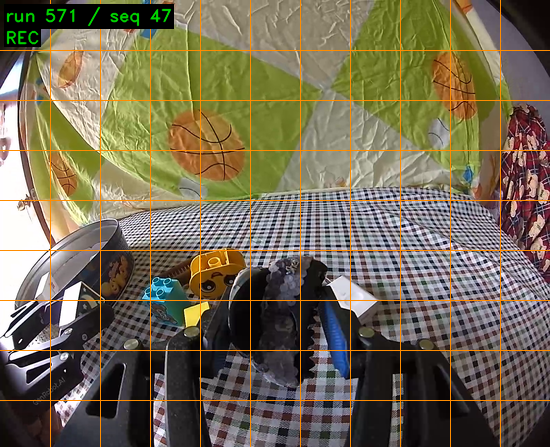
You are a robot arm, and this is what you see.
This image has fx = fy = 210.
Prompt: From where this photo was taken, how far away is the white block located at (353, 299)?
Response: Somewhere near 16.8 cm.

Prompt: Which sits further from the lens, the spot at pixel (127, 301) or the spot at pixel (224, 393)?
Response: The more distant is the spot at pixel (127, 301).

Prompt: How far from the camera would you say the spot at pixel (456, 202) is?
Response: That's 29.8 cm.

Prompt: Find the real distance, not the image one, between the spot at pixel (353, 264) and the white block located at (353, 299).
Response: I get 7.6 cm.

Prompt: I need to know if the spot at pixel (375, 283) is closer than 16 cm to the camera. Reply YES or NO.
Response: NO

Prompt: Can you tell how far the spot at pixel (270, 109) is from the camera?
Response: Roughly 32.8 cm from the viewpoint.

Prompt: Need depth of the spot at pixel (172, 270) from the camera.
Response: Close to 24.2 cm.

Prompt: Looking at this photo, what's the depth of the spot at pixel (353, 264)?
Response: Around 23.6 cm.

